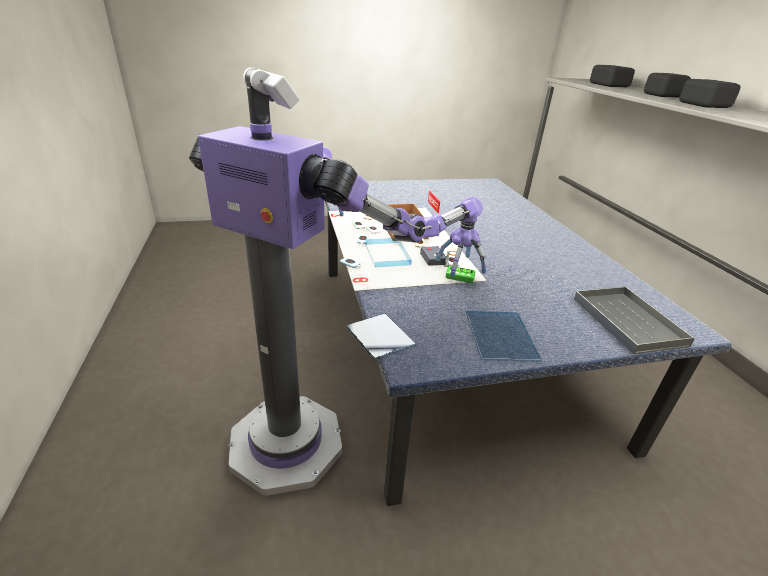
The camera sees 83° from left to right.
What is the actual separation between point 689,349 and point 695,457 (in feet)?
2.769

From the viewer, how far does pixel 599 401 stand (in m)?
2.422

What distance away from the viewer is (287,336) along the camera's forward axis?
1667 mm

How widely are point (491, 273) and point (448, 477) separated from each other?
0.963 m

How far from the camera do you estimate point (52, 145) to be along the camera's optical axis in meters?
2.307

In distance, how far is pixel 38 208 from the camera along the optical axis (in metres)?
2.126

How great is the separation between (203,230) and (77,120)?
1.494 meters

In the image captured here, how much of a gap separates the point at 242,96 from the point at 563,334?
336.1 cm

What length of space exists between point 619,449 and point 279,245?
6.291 ft

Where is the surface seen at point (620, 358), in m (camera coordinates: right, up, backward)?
(0.869, -0.259, -1.589)

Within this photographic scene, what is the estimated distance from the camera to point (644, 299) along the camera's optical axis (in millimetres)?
1952

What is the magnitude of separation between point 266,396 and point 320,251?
6.948 feet

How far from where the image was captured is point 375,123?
162.11 inches

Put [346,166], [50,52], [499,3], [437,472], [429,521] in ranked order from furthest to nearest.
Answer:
[499,3] > [50,52] > [437,472] > [429,521] > [346,166]

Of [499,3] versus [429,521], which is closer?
[429,521]

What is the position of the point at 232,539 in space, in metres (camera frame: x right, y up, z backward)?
(-0.588, -0.976, -1.679)

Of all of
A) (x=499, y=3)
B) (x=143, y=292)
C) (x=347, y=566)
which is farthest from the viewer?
(x=499, y=3)

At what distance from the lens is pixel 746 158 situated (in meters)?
2.551

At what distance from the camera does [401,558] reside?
1.653 m

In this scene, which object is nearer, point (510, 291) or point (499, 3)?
point (510, 291)

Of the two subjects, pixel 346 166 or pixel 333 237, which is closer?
pixel 346 166

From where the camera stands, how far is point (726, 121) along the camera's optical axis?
2.168 meters

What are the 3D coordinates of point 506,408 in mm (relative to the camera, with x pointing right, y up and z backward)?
(662, -651, -2339)
